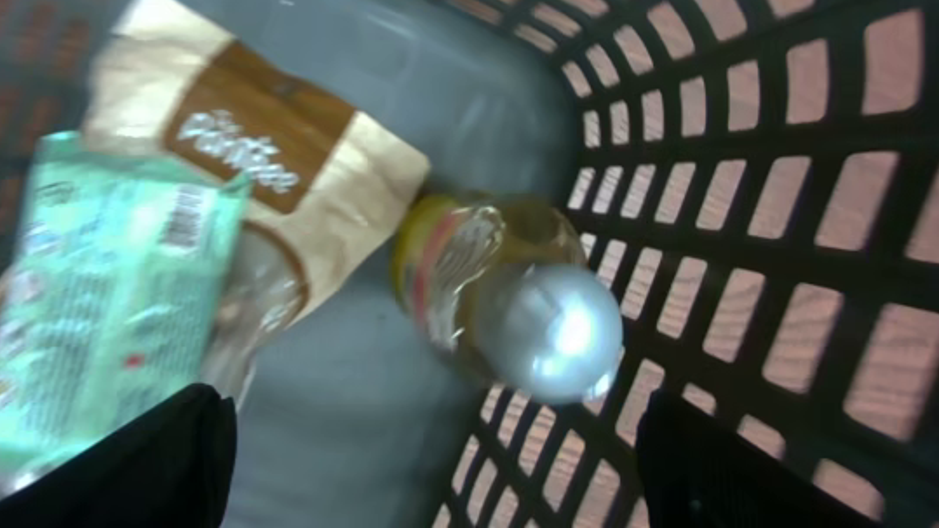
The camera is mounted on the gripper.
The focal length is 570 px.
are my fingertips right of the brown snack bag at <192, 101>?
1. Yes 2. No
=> 1.
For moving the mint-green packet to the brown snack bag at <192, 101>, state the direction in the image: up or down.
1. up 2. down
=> 1.
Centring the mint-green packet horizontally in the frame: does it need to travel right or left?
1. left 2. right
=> 2.
